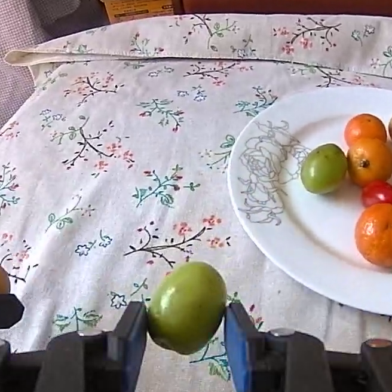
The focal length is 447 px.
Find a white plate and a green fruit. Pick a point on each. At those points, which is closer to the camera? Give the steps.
White plate: pixel (319, 252), depth ≈ 24.0 cm
Green fruit: pixel (187, 307), depth ≈ 13.6 cm
Depths: 13.6 < 24.0
Closer: green fruit
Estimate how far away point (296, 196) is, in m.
0.28
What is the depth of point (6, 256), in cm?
28.4
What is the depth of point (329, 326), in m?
0.22
